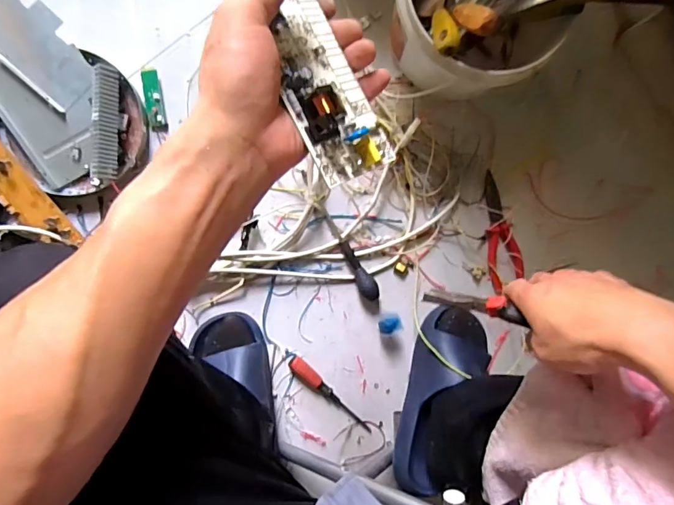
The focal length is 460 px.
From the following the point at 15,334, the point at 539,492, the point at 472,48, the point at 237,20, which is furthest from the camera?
the point at 472,48

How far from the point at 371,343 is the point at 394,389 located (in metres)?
0.082

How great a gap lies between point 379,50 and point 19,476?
68.3cm

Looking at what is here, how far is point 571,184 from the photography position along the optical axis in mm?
746

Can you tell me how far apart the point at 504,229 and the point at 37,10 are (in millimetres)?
735

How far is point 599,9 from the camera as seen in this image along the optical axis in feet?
2.366

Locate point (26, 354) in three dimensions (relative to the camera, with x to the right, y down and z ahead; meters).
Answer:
(-0.146, 0.048, 0.221)

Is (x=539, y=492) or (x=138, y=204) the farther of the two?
(x=539, y=492)

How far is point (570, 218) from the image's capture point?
0.752 m

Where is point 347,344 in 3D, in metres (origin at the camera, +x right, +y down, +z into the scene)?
(0.017, 0.145, 0.728)

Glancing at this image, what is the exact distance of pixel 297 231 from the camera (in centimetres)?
69.0

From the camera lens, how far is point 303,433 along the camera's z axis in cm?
72.6

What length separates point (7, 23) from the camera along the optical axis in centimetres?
62.9

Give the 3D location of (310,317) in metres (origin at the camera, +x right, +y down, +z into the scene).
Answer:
(-0.041, 0.101, 0.720)

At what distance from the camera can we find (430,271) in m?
0.730

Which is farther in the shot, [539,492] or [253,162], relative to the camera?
[539,492]

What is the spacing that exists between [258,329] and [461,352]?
304 mm

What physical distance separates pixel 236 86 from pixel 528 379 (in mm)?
412

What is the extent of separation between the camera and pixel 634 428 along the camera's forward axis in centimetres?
38.1

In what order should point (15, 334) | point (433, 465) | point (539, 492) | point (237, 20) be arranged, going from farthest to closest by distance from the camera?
point (433, 465)
point (539, 492)
point (237, 20)
point (15, 334)

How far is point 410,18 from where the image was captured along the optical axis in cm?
57.0

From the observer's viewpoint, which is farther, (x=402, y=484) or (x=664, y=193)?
(x=664, y=193)

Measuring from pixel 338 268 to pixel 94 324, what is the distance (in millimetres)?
504
